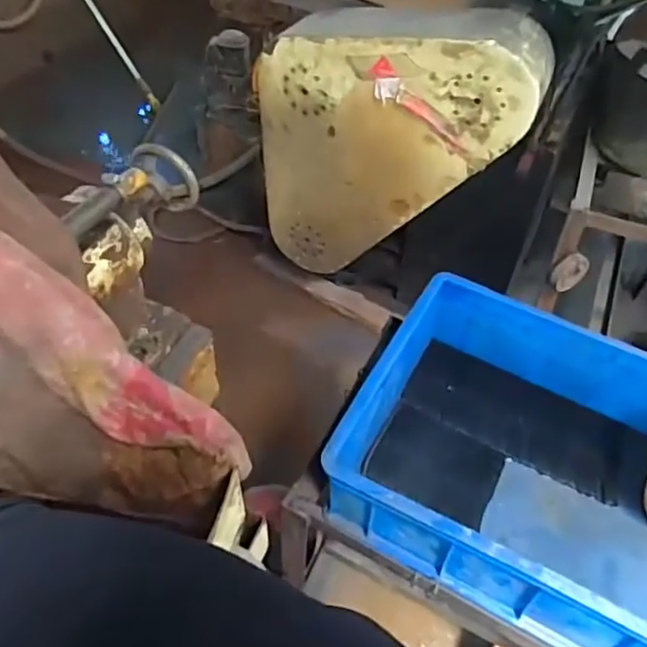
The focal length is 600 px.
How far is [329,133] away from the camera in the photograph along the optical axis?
1.29 m

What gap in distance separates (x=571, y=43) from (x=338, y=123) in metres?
0.48

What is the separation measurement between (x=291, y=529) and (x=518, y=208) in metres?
0.89

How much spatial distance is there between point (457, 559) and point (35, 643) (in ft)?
1.65

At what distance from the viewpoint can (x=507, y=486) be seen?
2.639ft

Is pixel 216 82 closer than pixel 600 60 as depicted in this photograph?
No

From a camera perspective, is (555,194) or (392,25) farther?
(555,194)

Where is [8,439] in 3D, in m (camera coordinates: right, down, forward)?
(-0.283, 0.102, 0.563)

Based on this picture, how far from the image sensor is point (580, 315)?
5.364 ft

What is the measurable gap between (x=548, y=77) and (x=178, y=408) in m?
0.90

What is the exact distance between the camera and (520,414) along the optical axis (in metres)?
0.86

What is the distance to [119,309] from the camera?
2.600 feet

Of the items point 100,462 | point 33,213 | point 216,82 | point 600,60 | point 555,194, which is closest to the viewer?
point 33,213

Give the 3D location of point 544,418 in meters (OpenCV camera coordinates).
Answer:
(0.317, 0.132, 0.855)

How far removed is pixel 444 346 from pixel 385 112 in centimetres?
53.4

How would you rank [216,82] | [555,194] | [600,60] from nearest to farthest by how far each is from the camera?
[600,60] < [555,194] < [216,82]

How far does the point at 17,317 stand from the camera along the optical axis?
1.746 feet

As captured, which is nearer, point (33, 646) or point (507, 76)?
point (33, 646)

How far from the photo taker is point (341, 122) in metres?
1.25

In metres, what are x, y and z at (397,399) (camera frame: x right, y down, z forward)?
(0.106, 0.103, 0.855)

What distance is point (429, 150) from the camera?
119.9 centimetres

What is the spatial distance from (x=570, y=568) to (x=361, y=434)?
0.30 m

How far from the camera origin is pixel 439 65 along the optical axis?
105.2cm
